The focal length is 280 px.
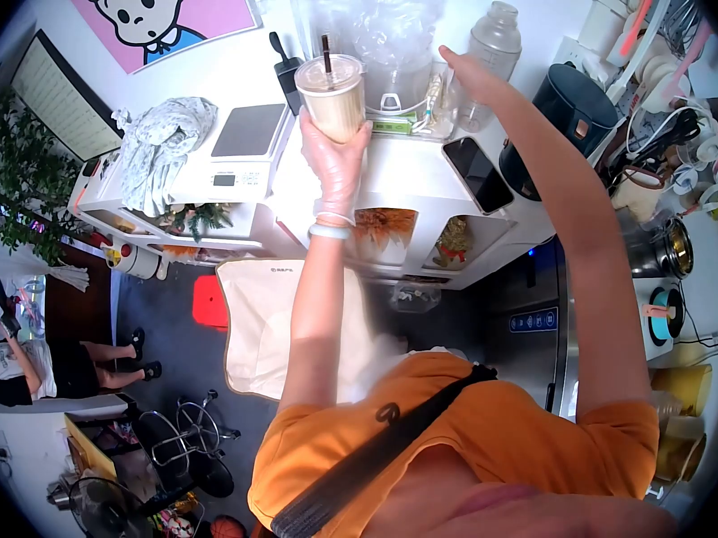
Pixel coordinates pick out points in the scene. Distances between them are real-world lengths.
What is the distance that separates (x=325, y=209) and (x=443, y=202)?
0.249 m

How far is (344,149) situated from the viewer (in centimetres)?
35.4

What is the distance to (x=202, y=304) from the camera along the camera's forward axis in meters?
1.184

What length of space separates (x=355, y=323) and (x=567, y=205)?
788mm

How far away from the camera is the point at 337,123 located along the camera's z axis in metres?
0.337

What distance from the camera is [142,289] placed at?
1.561m

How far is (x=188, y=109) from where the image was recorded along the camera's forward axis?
0.476 metres

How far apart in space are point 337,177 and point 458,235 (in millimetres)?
579

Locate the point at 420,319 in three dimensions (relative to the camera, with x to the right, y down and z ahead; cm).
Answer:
(30.6, 25.4, 134.6)

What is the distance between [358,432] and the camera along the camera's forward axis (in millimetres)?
229

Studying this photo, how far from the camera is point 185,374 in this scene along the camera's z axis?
1.412m

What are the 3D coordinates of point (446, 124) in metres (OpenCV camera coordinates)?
(0.158, -0.259, 0.428)

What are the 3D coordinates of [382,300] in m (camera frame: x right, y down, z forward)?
(0.091, 0.119, 1.050)

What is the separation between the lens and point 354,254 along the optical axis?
2.949ft

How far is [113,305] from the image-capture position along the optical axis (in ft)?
5.142

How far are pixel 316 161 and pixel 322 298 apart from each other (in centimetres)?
19.0
